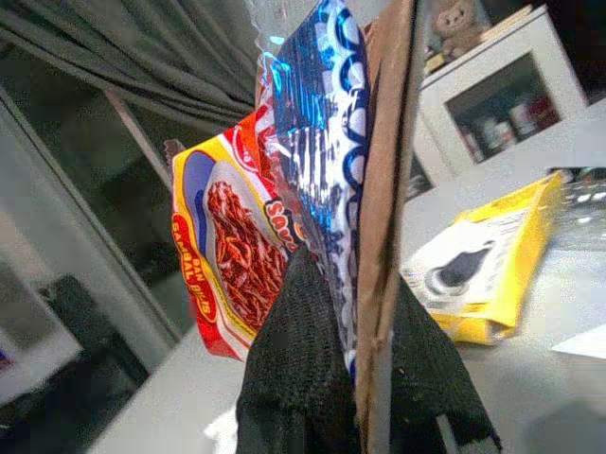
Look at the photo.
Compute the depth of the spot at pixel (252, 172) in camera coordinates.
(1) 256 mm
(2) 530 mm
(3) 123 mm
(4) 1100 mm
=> (3) 123 mm
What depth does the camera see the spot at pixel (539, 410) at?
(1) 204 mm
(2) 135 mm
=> (1) 204 mm
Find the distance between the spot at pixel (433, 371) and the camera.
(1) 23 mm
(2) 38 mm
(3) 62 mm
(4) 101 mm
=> (3) 62 mm
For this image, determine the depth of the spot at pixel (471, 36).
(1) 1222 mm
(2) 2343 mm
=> (1) 1222 mm
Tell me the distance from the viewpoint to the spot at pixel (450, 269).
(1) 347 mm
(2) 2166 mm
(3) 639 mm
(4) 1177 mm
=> (1) 347 mm
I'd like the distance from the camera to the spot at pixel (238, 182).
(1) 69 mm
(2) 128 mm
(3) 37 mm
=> (2) 128 mm
